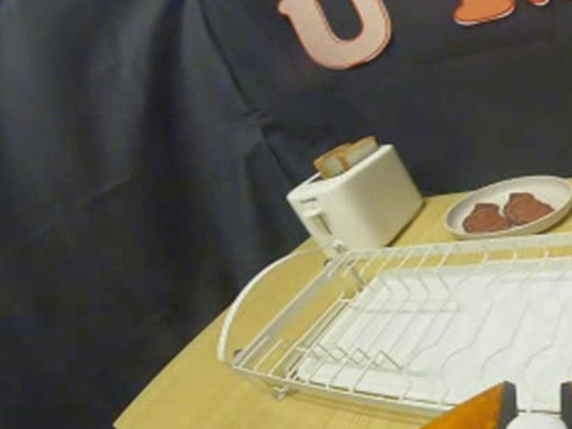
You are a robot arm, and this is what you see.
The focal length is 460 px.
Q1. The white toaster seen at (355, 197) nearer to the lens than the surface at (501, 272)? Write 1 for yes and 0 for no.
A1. 0

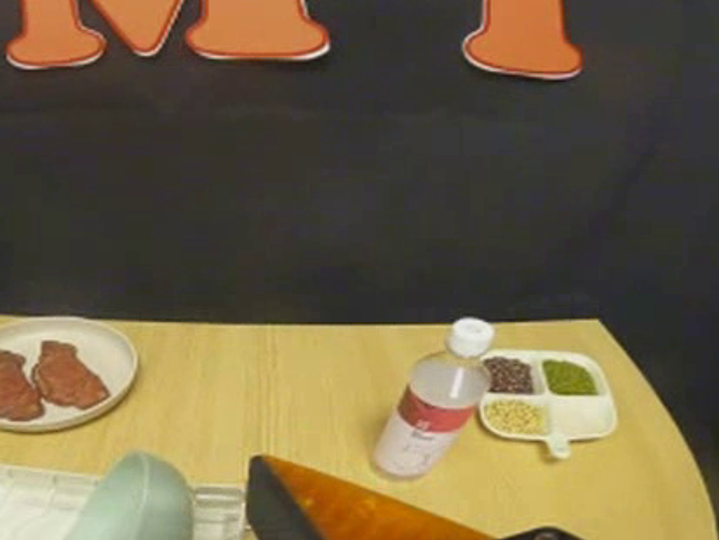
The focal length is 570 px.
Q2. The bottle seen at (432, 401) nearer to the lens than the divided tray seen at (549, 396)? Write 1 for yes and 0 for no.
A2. 1

